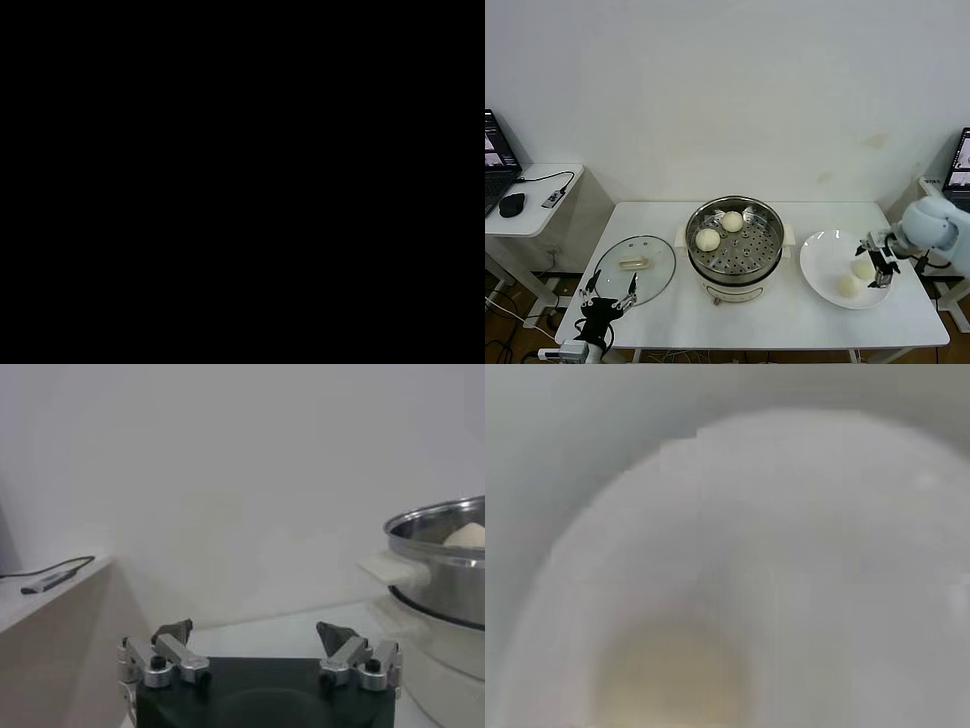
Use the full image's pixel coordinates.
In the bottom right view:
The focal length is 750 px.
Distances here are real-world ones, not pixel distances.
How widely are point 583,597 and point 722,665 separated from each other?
0.080 m

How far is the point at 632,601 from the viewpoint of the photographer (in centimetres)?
36.8

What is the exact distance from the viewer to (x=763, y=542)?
1.268 feet

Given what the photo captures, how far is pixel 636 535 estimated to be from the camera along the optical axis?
1.194ft

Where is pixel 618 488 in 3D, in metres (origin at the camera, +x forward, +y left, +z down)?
(0.354, 0.052, -0.027)

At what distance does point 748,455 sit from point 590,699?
142mm

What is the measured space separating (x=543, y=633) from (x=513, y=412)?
0.109 m

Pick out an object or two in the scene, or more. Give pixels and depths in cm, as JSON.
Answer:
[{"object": "plate", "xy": [879, 556], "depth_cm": 40.1}, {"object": "baozi", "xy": [672, 683], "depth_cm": 37.7}]

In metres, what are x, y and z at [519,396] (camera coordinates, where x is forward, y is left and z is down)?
(0.368, 0.102, -0.073)

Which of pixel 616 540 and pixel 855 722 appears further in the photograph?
pixel 855 722

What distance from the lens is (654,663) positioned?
1.226 feet

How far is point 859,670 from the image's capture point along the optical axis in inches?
15.86

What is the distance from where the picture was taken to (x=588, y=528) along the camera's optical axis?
0.352 metres

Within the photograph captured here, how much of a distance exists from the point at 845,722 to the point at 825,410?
0.167m

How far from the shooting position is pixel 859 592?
1.316 ft

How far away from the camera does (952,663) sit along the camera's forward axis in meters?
0.413
